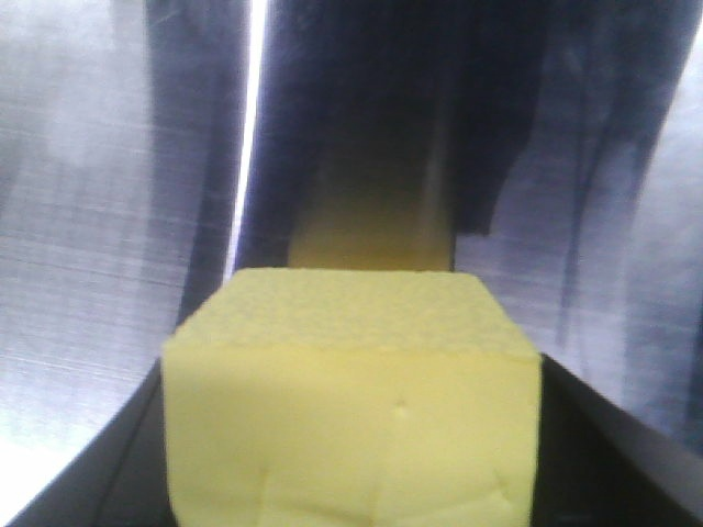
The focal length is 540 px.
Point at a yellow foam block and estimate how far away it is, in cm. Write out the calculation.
Location: (337, 397)
Edges: (165, 397), (538, 397)
Size in the image = 538 - 165 = 373 px
Actual size ≈ 5.0 cm
Distance = focal length * actual size / size in the image = 540 * 5.0 / 373 = 7.2 cm
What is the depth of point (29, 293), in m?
0.178
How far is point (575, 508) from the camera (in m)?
0.076
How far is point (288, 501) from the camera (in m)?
0.073
